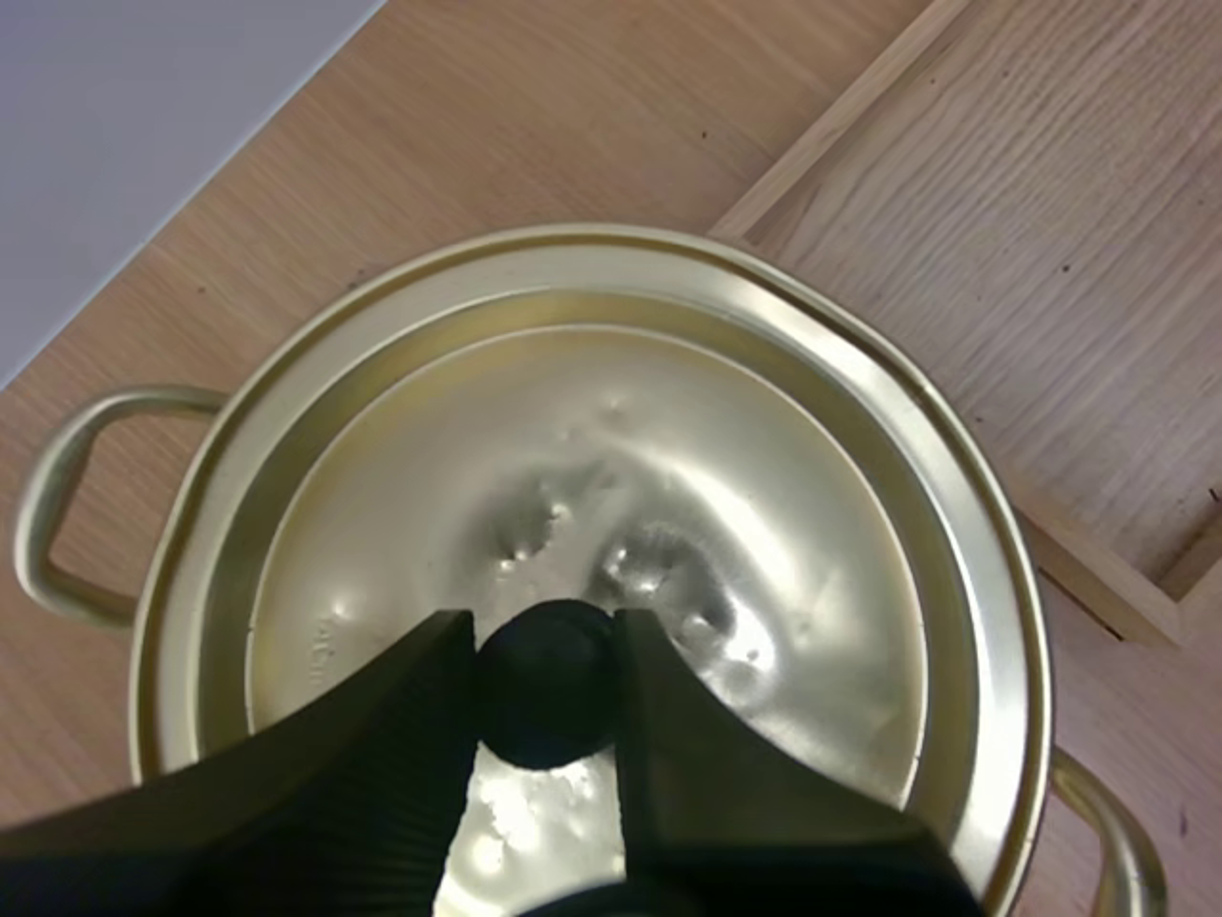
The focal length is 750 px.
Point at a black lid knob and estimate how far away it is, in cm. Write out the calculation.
Position in the image: (547, 684)
Edge pixels: (547, 602), (547, 770)
Span in the image = 770 - 602 = 168 px
Real span ≈ 2.7 cm
Depth = focal length · real span / span in the image = 750 · 2.7 / 168 = 12.1 cm
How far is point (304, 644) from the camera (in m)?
0.148
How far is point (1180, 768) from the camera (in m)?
0.198
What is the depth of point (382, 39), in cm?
25.2
